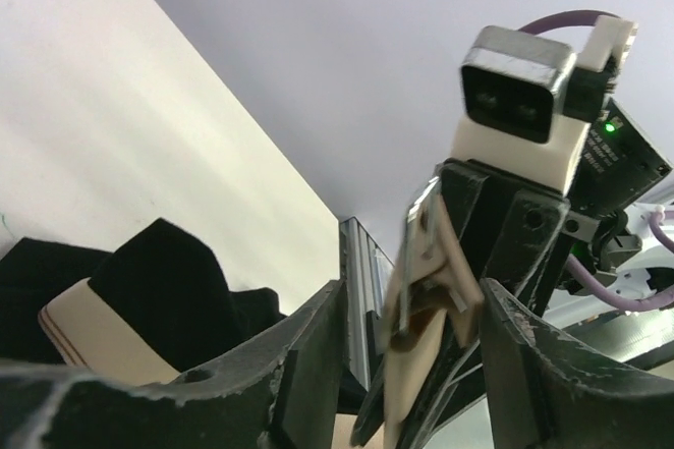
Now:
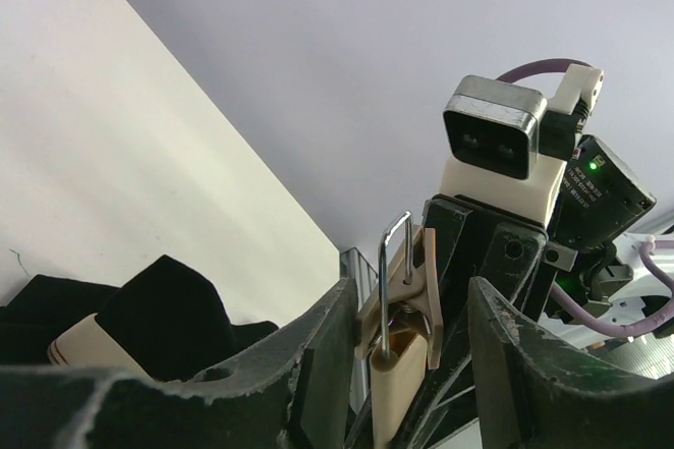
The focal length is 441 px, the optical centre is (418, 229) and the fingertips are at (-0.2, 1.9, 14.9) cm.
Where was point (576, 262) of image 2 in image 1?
[596, 232]
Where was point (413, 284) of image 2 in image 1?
[434, 258]
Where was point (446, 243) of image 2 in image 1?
[459, 212]
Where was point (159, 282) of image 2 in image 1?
[154, 248]
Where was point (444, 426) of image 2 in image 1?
[454, 401]
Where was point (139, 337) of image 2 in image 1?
[134, 302]
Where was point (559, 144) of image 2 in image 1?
[586, 104]
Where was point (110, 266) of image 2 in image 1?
[102, 229]
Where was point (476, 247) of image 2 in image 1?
[493, 216]
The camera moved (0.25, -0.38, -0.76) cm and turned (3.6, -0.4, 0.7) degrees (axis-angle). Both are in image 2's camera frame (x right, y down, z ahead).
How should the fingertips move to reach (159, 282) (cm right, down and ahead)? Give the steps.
In image 1: (154, 248)
Lens distortion: small
With the camera's turn undone = (154, 248) rotated by (-3.6, 0.4, -0.7) degrees = (157, 279)
Disparity in y = 279 - 282 = -3 px, too small to triangulate
Depth ≈ 22.0 cm
Right of the camera ≈ -13.1 cm
Down from the camera ≈ 2.7 cm
From the fingertips = (right, down, depth) - fingertips = (-13.1, 2.7, 22.0) - (-0.2, 1.9, 14.9) = (-12.9, 0.8, 7.1) cm
If I closed now, would that point be between the fingertips? no
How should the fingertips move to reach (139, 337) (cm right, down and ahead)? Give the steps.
In image 1: (134, 302)
Lens distortion: small
With the camera's turn undone = (134, 302) rotated by (-3.6, 0.4, -0.7) degrees = (136, 334)
Disparity in x = 136 - 139 = -3 px, too small to triangulate
Depth ≈ 21.1 cm
Right of the camera ≈ -13.5 cm
Down from the camera ≈ 5.2 cm
From the fingertips = (right, down, depth) - fingertips = (-13.5, 5.2, 21.1) - (-0.2, 1.9, 14.9) = (-13.3, 3.3, 6.2) cm
If I closed now, would that point be between the fingertips? no
